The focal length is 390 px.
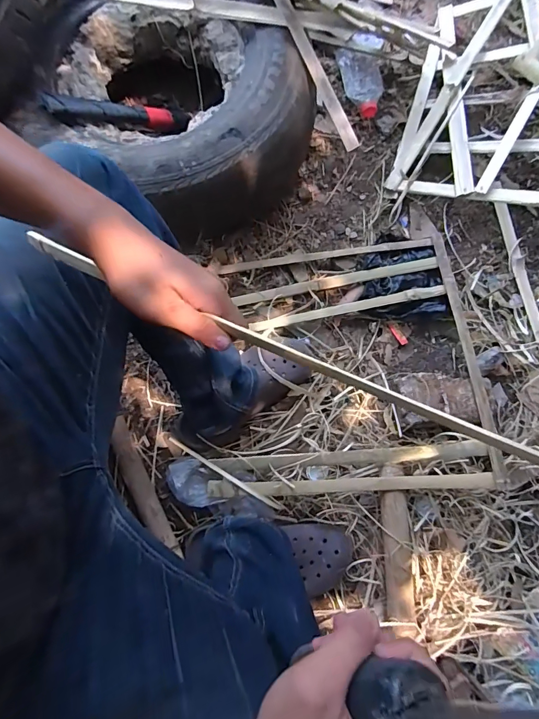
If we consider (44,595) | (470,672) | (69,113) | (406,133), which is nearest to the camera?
(44,595)

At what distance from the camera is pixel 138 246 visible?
0.30 m

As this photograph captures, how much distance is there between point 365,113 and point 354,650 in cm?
96.2

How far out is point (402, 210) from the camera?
830 mm

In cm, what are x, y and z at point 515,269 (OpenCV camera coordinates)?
(51.8, -18.7, 76.6)

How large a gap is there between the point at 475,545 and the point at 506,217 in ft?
2.11

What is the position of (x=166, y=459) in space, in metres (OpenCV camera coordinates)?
(-0.184, 0.186, 0.754)

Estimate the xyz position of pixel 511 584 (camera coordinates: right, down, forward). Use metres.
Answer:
(0.413, 0.379, 0.620)

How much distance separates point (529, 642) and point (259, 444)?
1.782 ft

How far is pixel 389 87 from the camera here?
91.9cm

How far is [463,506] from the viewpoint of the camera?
0.65 meters

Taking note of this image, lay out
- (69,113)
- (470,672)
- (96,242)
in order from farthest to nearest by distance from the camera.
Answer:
(69,113)
(470,672)
(96,242)

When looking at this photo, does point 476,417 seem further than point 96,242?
Yes

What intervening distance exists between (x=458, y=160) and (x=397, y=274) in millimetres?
273

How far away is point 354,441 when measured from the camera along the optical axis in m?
0.72

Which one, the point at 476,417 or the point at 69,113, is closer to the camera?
the point at 476,417

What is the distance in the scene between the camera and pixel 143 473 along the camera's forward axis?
71.8 centimetres

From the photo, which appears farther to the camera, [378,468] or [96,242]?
[378,468]

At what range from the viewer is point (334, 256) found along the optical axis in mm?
795

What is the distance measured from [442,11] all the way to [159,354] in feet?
3.39

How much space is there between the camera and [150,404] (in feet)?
2.57

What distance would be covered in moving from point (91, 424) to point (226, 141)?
484 mm

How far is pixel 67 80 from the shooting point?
2.567 feet
